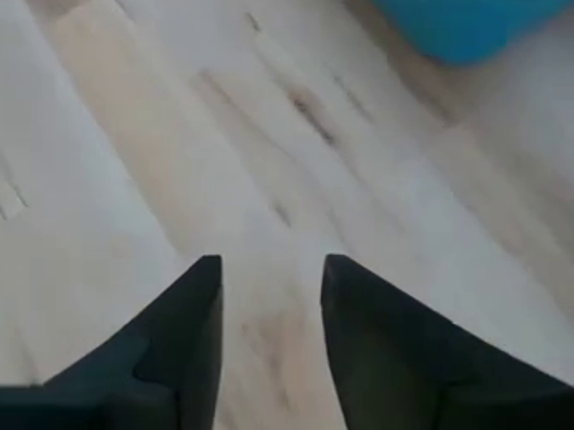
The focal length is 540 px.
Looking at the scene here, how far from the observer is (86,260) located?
21.5 cm

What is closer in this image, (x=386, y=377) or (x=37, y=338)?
(x=386, y=377)

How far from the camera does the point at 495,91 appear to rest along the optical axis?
24.6 centimetres

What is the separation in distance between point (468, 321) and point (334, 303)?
0.140 meters

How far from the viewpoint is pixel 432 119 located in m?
0.240

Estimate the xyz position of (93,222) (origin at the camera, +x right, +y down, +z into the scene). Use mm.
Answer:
(-82, 3, 219)

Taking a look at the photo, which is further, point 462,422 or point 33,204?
point 33,204

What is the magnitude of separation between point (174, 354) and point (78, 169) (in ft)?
0.593

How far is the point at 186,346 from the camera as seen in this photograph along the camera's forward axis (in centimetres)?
6.8

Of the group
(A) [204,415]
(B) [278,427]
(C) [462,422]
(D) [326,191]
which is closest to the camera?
(C) [462,422]

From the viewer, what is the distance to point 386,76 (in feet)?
0.804

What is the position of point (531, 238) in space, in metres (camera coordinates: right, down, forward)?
(0.097, 0.009, 0.228)

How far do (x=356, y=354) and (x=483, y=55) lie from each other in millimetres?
189

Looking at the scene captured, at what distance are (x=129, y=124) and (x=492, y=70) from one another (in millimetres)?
163

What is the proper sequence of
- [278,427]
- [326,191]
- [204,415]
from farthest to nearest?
1. [326,191]
2. [278,427]
3. [204,415]

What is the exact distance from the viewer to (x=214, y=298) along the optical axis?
0.085 m

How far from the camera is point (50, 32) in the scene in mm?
242

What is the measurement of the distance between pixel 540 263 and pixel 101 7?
225mm

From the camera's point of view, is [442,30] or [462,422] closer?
[462,422]

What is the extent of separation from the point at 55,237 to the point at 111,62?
8.6 cm

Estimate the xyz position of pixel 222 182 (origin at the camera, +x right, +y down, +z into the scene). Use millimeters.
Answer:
(-28, -14, 227)

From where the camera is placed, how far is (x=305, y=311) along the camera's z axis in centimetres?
21.5

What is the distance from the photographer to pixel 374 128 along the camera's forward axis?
23.8 centimetres
